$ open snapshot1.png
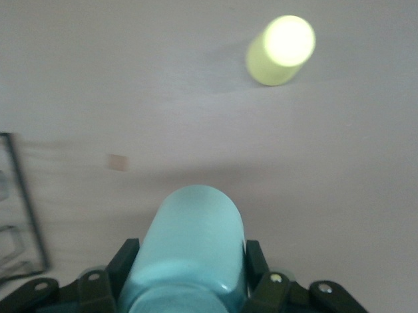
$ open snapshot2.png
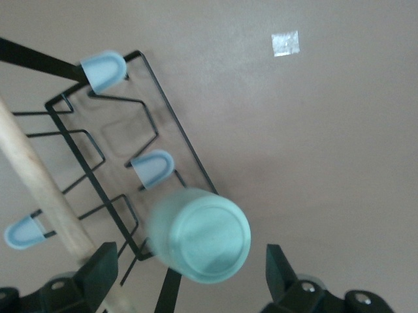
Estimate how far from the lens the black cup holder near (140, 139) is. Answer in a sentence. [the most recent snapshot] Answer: That's 30.9 cm.
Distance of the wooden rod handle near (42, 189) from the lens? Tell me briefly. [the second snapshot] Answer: Somewhere near 11.9 cm.
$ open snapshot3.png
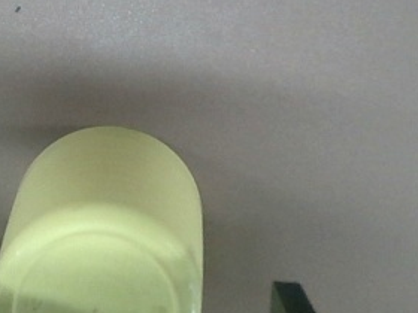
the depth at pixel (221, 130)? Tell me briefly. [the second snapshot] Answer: Maybe 30.6 cm.
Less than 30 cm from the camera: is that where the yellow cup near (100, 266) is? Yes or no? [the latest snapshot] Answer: yes
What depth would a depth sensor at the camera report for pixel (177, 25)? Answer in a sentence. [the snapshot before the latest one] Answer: The camera is 28.7 cm from pixel (177, 25).
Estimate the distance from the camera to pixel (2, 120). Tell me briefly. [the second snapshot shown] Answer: Looks like 11.4 cm.
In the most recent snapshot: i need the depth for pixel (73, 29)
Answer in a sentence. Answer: Pixel (73, 29) sits about 21.8 cm away.
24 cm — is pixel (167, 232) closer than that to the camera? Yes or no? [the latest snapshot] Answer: yes
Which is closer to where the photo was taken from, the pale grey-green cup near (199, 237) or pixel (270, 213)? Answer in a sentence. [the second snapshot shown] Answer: Pretty sure it's the pale grey-green cup near (199, 237).
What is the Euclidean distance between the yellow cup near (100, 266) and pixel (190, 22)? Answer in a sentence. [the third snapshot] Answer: That's roughly 11.1 cm.
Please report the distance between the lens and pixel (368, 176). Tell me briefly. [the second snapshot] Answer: Close to 31.0 cm.
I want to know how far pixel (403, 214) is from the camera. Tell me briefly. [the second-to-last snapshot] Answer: 31.6 cm or so.
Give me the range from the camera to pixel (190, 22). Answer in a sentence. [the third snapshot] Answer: The depth is 22.4 cm.
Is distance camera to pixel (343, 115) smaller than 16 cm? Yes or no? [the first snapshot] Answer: no
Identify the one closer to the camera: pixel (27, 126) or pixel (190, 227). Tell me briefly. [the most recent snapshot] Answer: Looks like pixel (190, 227).
